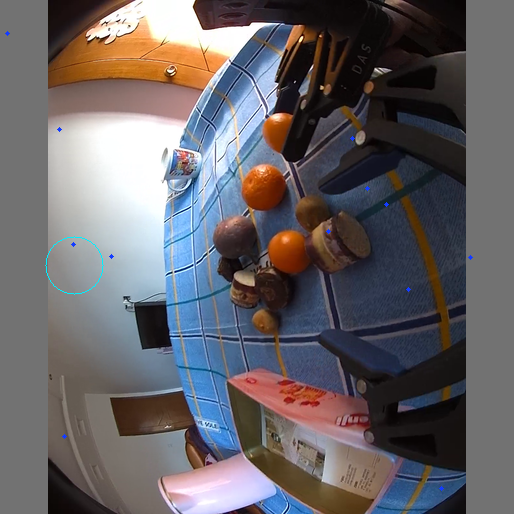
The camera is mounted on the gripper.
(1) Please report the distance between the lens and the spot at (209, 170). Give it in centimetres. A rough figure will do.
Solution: About 37 cm from the camera.
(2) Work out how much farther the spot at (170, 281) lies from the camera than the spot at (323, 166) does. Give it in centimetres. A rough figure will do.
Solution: Estimated 29 cm.
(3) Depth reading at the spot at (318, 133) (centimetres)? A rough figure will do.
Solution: 15 cm from the camera.
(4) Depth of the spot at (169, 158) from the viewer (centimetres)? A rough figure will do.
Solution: Close to 37 cm.
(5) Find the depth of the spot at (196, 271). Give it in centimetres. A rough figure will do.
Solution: The camera is 40 cm from the spot at (196, 271).
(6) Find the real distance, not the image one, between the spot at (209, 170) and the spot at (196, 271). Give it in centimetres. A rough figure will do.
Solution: Best guess: 22 cm.
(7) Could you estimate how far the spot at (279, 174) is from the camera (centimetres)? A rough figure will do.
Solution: I'd say 17 cm.
